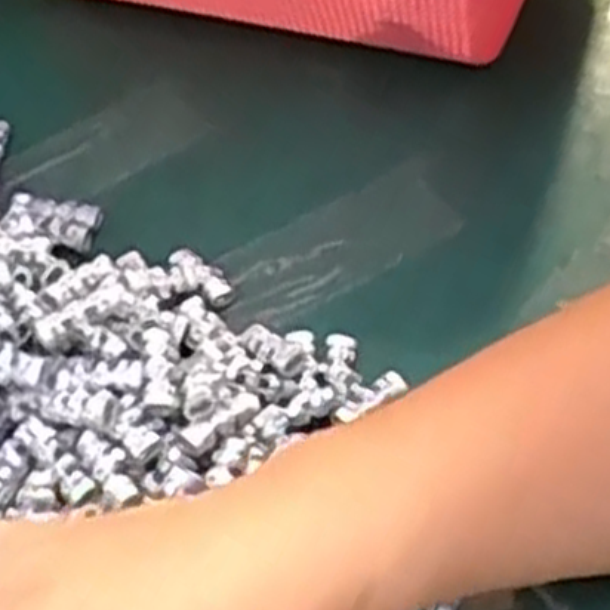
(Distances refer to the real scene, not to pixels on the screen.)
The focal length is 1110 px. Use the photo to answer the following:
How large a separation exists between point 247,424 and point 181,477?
0.111 feet

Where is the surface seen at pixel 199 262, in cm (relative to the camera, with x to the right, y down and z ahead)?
(-4.1, -1.7, 43.2)

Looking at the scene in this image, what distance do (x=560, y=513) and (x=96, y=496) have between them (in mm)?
141

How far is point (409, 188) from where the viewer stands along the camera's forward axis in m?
0.459

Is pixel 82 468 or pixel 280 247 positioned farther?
pixel 280 247

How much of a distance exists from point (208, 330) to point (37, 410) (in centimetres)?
6.7

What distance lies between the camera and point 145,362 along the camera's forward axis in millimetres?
377

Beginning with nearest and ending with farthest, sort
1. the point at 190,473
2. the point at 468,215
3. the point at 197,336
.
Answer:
the point at 190,473 < the point at 197,336 < the point at 468,215

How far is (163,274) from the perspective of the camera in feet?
1.385

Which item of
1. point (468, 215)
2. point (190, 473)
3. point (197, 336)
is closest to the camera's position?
point (190, 473)

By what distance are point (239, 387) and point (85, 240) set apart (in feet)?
0.347

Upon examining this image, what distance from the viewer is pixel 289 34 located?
1.688ft

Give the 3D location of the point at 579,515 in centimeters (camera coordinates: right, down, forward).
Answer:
(7.4, 5.7, 30.8)

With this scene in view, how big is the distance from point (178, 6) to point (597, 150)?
0.678 feet

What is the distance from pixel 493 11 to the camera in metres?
0.440

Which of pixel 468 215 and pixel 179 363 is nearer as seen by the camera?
pixel 179 363

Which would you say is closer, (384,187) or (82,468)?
(82,468)

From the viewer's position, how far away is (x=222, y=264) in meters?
0.446

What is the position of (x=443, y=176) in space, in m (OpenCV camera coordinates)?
(0.058, -0.054, 0.465)

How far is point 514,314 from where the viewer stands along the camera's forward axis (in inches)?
16.83

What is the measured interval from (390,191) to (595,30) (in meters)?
0.138

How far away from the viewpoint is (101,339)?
0.386 meters

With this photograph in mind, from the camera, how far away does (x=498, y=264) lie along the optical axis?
0.434 m
